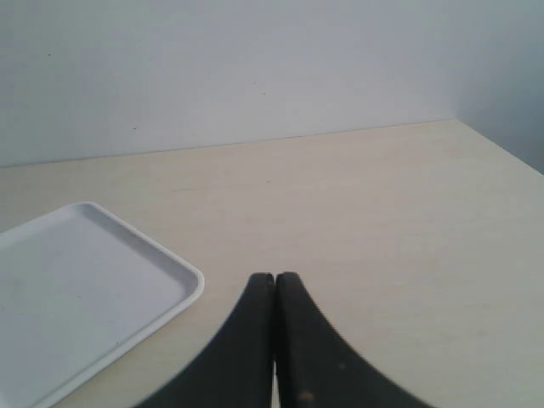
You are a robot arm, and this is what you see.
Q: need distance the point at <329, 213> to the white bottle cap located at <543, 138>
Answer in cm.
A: no white bottle cap visible
Q: Give the pixel coordinates of the tray.
A: <94, 290>
